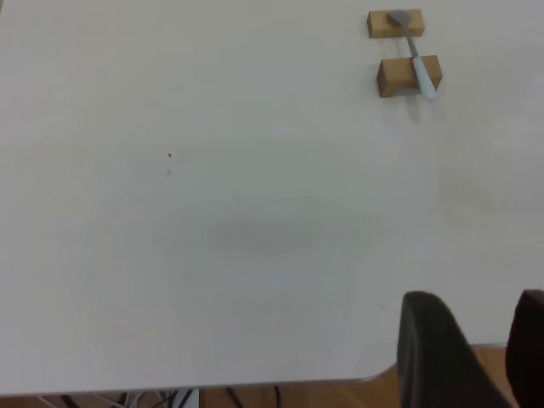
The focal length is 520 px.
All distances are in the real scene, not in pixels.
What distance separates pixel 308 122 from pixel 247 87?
82 mm

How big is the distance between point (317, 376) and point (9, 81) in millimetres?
461

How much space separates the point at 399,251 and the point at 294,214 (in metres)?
0.11

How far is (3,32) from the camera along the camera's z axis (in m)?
0.62

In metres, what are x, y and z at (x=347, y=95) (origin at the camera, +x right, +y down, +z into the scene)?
(0.076, -0.126, 0.574)

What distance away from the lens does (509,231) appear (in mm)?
504

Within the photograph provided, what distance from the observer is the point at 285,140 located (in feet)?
1.81

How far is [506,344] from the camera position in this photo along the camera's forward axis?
45.9 centimetres

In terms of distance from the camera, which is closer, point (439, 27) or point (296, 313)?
point (296, 313)

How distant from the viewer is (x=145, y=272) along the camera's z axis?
0.49m

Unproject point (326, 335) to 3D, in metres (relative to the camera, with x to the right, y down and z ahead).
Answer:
(0.044, 0.112, 0.464)

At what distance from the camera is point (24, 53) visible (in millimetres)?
604

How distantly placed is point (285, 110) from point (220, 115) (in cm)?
7.0

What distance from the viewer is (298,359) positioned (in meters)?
0.46

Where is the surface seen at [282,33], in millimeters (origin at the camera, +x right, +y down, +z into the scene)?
(6, -207, 613)

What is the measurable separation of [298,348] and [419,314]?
0.36m

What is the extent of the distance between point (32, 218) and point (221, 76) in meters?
0.25

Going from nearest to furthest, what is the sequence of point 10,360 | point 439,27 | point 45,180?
1. point 10,360
2. point 45,180
3. point 439,27

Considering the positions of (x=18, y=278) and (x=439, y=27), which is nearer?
(x=18, y=278)

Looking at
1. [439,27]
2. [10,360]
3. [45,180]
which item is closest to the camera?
[10,360]

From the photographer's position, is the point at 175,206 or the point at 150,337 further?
the point at 175,206

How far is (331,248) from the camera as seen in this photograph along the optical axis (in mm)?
499

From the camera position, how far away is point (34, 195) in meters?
0.53
